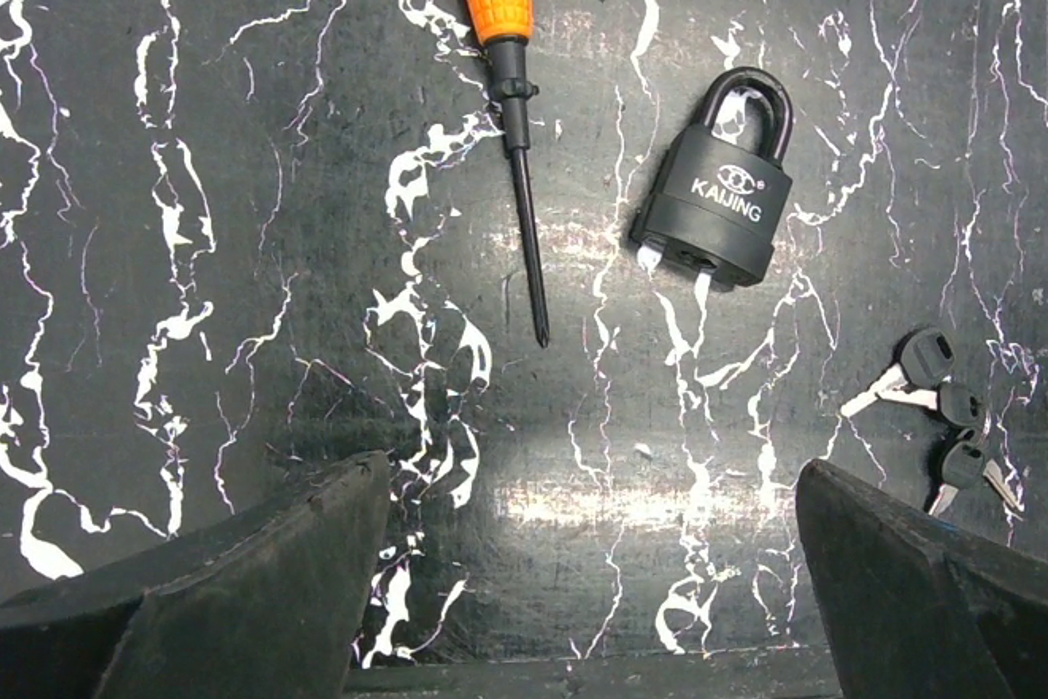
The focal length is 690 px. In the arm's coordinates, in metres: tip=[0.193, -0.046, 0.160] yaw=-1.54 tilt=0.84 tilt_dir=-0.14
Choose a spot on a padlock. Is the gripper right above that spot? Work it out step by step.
Padlock: pixel (708, 218)
Going straight down, the gripper lands at: (528, 410)
Offset right in the picture ≈ 0.068 m
Offset up in the picture ≈ 0.079 m
Picture right, in the arm's axes = (cos(yaw), sin(yaw)) = (cos(-1.54), sin(-1.54)) = (0.031, -1.000)
Picture up, in the arm's axes = (-sin(yaw), cos(yaw)) = (1.000, 0.031)
Move = offset right × picture right + offset up × picture up = 0.068 × (0.031, -1.000) + 0.079 × (1.000, 0.031) = (0.081, -0.066) m
Target = tip + move = (0.193, -0.046) + (0.081, -0.066) = (0.274, -0.112) m
Length of the move = √(0.081² + (-0.066)²) = 0.104 m
Lined up (within 0.02 m)? 0.104 ≥ 0.02, so no
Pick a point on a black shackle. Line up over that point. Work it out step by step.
Black shackle: pixel (750, 78)
Going straight down, the gripper lands at: (528, 410)
Offset right in the picture ≈ 0.092 m
Offset up in the picture ≈ 0.142 m
Picture right, in the arm's axes = (cos(yaw), sin(yaw)) = (cos(-1.54), sin(-1.54)) = (0.031, -1.000)
Picture up, in the arm's axes = (-sin(yaw), cos(yaw)) = (1.000, 0.031)
Move = offset right × picture right + offset up × picture up = 0.092 × (0.031, -1.000) + 0.142 × (1.000, 0.031) = (0.145, -0.088) m
Target = tip + move = (0.193, -0.046) + (0.145, -0.088) = (0.338, -0.134) m
Length of the move = √(0.145² + (-0.088)²) = 0.170 m
Already lined up (within 0.02 m)? 0.170 ≥ 0.02, so no
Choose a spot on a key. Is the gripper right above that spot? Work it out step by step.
Key: pixel (923, 358)
Going straight down, the gripper lands at: (528, 410)
Offset right in the picture ≈ 0.185 m
Offset up in the picture ≈ 0.023 m
Picture right, in the arm's axes = (cos(yaw), sin(yaw)) = (cos(-1.54), sin(-1.54)) = (0.031, -1.000)
Picture up, in the arm's axes = (-sin(yaw), cos(yaw)) = (1.000, 0.031)
Move = offset right × picture right + offset up × picture up = 0.185 × (0.031, -1.000) + 0.023 × (1.000, 0.031) = (0.029, -0.184) m
Target = tip + move = (0.193, -0.046) + (0.029, -0.184) = (0.222, -0.230) m
Length of the move = √(0.029² + (-0.184)²) = 0.186 m
Lined up (within 0.02 m)? 0.186 ≥ 0.02, so no
